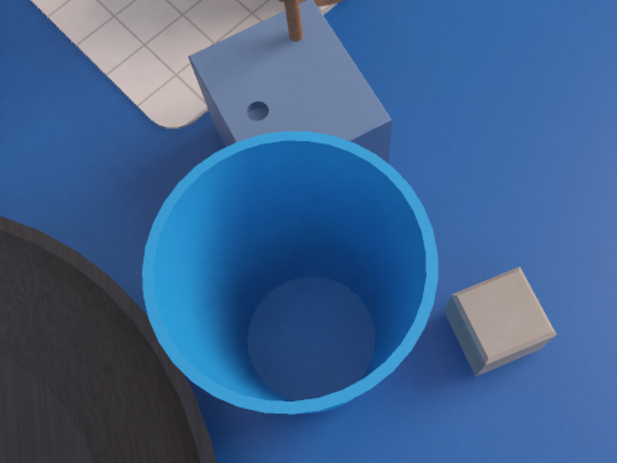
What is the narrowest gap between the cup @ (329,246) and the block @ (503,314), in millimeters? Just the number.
21
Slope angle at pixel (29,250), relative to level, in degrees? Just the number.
43
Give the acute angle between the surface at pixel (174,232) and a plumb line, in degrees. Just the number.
7
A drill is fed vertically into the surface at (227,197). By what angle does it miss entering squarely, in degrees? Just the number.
83
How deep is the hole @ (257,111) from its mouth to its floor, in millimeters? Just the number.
4
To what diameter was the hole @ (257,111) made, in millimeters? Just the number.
8
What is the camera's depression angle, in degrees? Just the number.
69
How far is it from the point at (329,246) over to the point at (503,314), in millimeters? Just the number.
65
